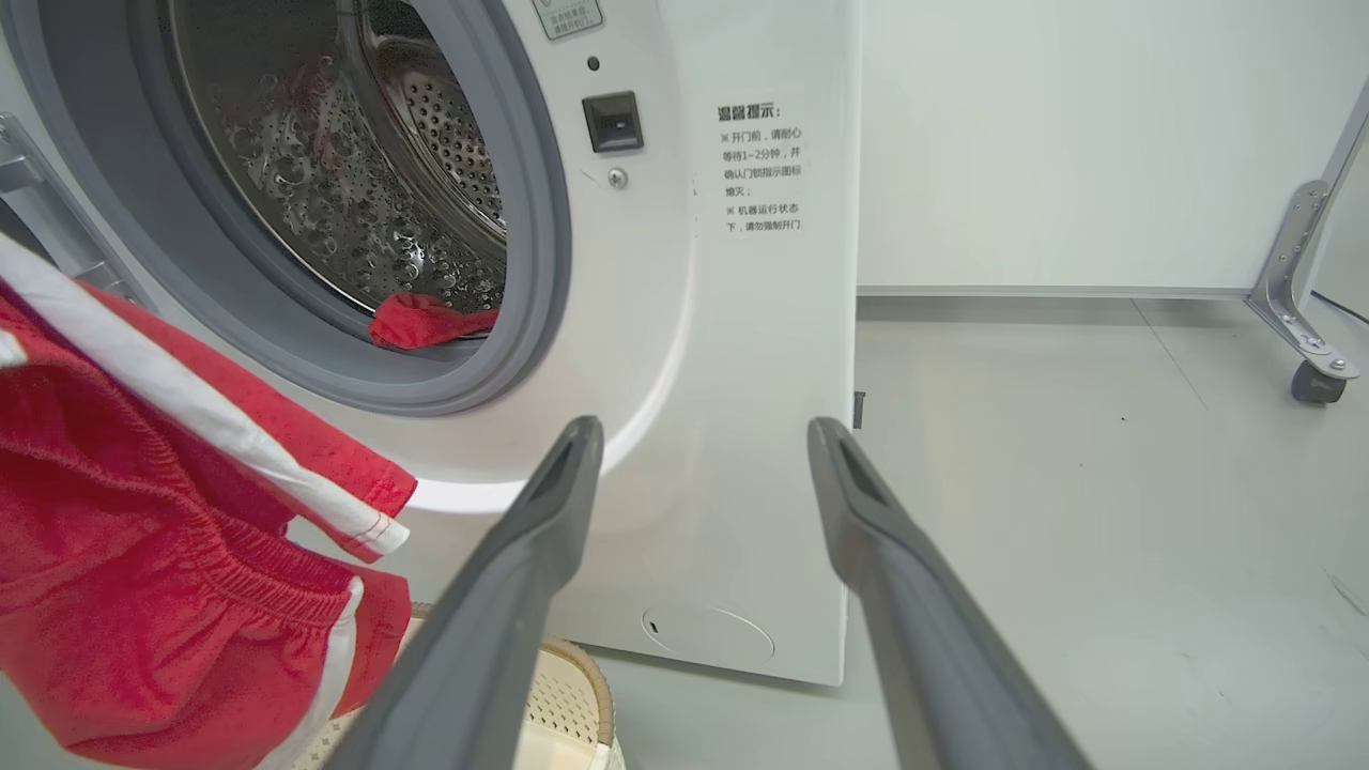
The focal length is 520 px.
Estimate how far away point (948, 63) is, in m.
0.633
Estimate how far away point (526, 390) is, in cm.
32.1
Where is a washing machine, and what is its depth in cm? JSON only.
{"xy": [563, 164], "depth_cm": 22.8}
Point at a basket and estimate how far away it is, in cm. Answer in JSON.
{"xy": [568, 741], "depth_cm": 39.5}
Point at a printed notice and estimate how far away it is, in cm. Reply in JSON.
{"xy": [763, 174], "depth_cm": 19.2}
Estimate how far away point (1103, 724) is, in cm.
40.3
